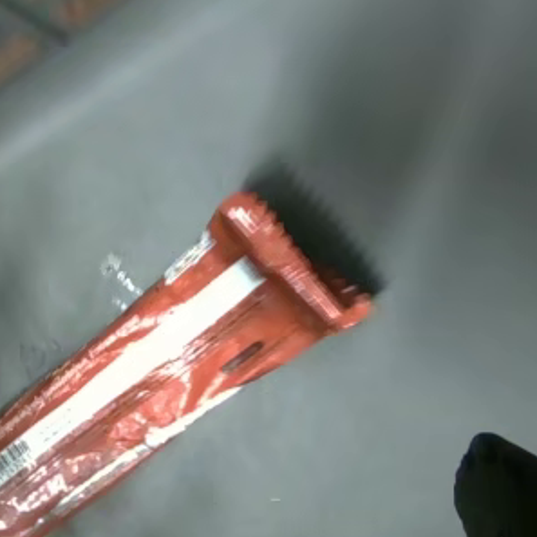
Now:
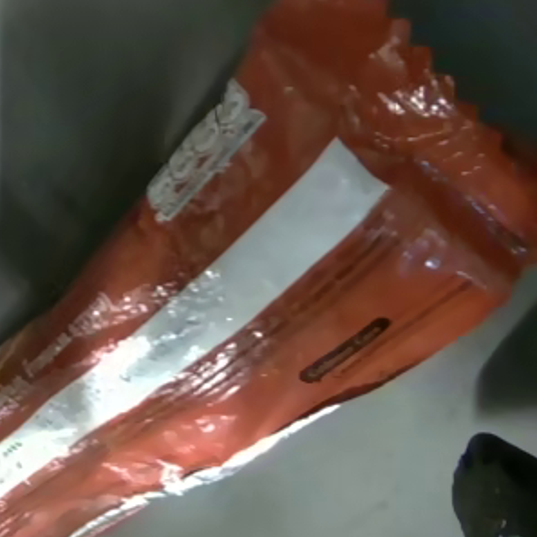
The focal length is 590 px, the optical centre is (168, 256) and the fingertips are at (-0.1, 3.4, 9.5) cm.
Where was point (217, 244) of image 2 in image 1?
[188, 296]
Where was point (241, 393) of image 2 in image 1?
[192, 377]
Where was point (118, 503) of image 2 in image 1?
[119, 455]
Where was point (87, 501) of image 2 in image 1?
[102, 453]
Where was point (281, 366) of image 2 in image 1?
[211, 362]
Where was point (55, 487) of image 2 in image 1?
[85, 439]
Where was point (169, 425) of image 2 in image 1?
[153, 395]
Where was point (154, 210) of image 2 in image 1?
[165, 279]
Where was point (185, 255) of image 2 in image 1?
[175, 300]
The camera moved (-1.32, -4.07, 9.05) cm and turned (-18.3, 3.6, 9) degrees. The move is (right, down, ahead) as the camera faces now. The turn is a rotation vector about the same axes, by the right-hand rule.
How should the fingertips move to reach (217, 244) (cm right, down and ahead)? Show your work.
Match in image 1: (188, 296)
Lens distortion: small
Corrected for the turn = (188, 296) rotated by (18.3, -3.6, -9) degrees = (142, 104)
Shift in y = 104 - 244 = -140 px
Pixels from centre = 104 - 256 = -152 px
Depth = (focal length · move down - pixels from centre · move ahead) / shift = (590 · (-4.07) - (-152) · 9.05) / (-140) = (-2401.3 - (-1375.6)) / (-140) = -1025.7 / (-140) = 7.3 cm
Right of the camera = (x - centre x) · depth / focal length = (217 - 168) · 7.3 / 590 = 0.6 cm
Down from the camera = (y - centre y) · depth / focal length = (244 - 256) · 7.3 / 590 = -0.1 cm
Offset = (right, down, depth) - fingertips = (0.6, -0.1, 7.3) - (-0.1, 3.4, 9.5) = (0.7, -3.5, -2.2) cm
Between the fingers? no
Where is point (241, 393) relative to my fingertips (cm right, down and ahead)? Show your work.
Match in image 1: (192, 377)
Lens distortion: small
Corrected for the turn = (192, 377) rotated by (18.3, -3.6, -9) degrees = (158, 185)
Shift in y = 185 - 393 = -208 px
Pixels from centre = 185 - 256 = -71 px
Depth = (focal length · move down - pixels from centre · move ahead) / shift = (590 · (-4.07) - (-71) · 9.05) / (-208) = (-2401.3 - (-642.55)) / (-208) = -1758.75 / (-208) = 8.5 cm
Right of the camera = (x - centre x) · depth / focal length = (241 - 168) · 8.5 / 590 = 1.1 cm
Down from the camera = (y - centre y) · depth / focal length = (393 - 256) · 8.5 / 590 = 2.0 cm
Offset = (right, down, depth) - fingertips = (1.1, 2.0, 8.5) - (-0.1, 3.4, 9.5) = (1.2, -1.4, -1.0) cm
Between the fingers? maybe
